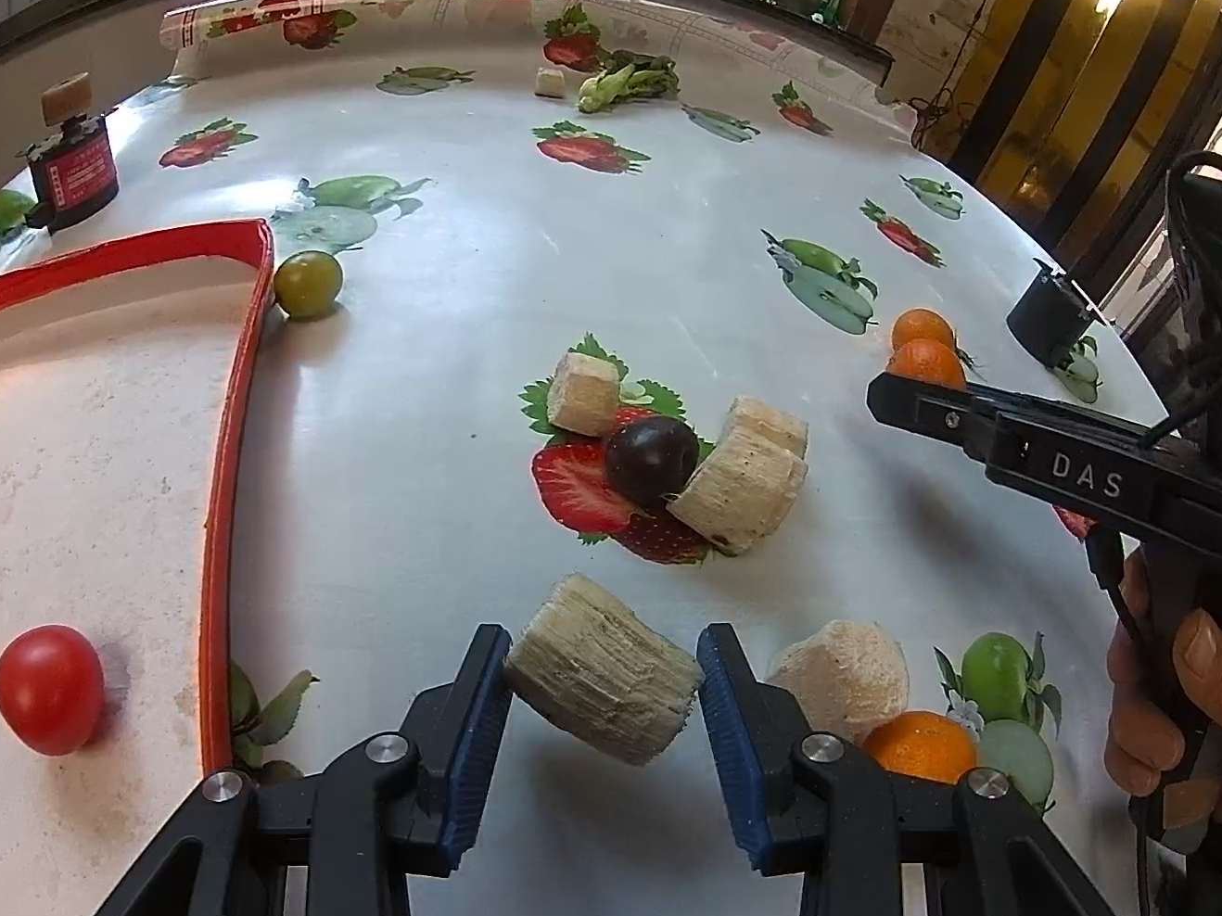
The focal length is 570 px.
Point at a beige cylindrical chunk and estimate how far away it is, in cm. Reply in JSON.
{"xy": [599, 700], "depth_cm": 10.4}
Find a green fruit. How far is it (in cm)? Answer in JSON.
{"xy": [310, 284], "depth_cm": 18.0}
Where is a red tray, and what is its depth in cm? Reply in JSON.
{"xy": [231, 477], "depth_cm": 13.1}
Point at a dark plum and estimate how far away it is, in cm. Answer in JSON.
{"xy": [652, 458], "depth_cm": 16.3}
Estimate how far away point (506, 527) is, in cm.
16.2
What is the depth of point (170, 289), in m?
0.18
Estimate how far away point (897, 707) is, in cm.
12.5
